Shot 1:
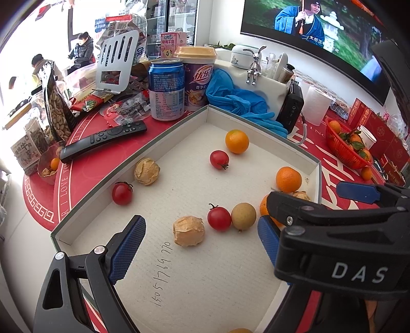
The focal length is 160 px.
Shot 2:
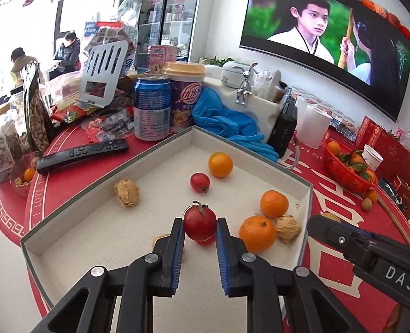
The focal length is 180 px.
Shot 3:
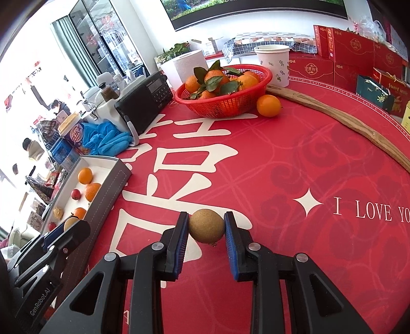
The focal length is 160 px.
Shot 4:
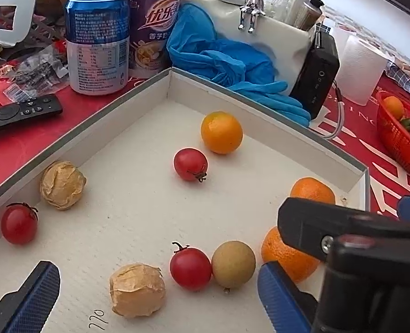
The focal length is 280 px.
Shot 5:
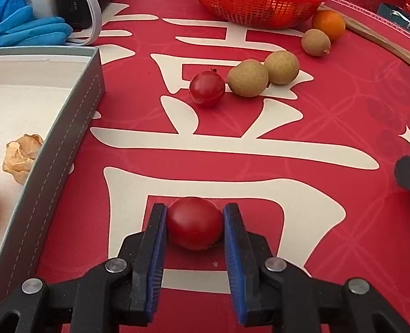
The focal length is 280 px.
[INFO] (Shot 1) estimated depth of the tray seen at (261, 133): 0.228 m
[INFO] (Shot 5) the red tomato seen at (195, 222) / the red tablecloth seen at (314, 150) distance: 0.097 m
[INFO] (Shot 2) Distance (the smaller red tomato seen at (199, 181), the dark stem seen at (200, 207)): 0.093 m
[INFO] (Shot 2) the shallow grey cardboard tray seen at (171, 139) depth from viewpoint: 0.251 m
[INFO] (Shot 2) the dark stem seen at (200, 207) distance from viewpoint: 0.116 m
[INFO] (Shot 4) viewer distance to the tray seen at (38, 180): 0.153 m
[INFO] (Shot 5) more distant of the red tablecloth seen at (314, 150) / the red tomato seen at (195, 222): the red tablecloth
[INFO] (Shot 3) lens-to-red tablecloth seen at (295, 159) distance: 0.154 m
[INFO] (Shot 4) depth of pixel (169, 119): 0.253 m
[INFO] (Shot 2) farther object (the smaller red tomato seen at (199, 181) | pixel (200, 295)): the smaller red tomato seen at (199, 181)
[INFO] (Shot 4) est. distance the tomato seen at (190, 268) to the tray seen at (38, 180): 0.109 m
